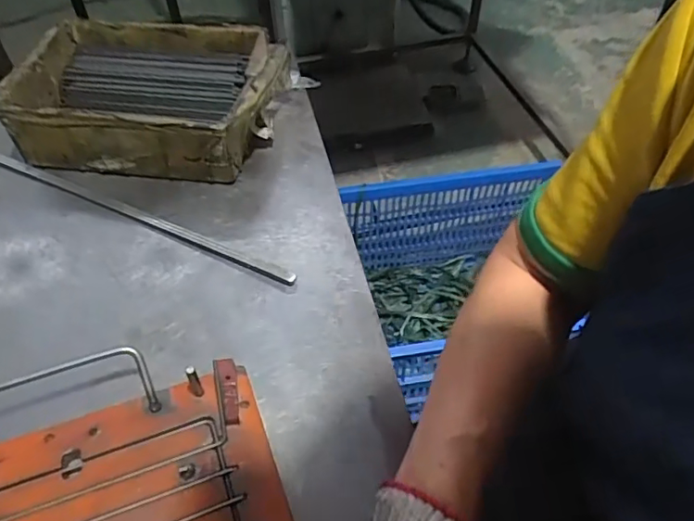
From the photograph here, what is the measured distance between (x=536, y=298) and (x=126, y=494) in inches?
11.42

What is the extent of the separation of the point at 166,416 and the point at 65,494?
3.00 inches

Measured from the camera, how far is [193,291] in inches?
18.41

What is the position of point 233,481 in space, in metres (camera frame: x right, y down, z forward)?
(-0.074, 0.145, 0.359)

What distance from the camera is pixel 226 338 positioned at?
44.1 cm

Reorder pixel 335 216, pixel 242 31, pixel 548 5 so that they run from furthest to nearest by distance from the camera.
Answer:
pixel 548 5
pixel 242 31
pixel 335 216

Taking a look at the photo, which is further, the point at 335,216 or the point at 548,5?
the point at 548,5

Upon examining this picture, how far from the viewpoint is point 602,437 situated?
11.68 inches

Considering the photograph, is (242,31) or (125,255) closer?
(125,255)

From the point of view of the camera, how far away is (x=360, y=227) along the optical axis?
1262mm

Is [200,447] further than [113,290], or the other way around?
[113,290]

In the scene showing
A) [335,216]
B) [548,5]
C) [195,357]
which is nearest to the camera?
[195,357]

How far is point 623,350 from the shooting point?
0.285 metres

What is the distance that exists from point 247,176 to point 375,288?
2.523 ft

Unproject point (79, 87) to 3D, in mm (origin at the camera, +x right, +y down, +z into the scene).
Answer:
(-297, -192, 603)

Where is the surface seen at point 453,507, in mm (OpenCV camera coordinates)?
(55, 127, 285)

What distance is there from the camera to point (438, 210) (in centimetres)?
126.7

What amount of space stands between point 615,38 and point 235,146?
2040 mm

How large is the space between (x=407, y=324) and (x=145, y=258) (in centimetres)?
78.9

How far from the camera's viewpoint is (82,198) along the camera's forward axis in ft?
1.754

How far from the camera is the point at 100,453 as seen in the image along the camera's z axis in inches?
14.46

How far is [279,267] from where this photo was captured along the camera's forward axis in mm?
481

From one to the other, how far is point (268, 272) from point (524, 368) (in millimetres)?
234
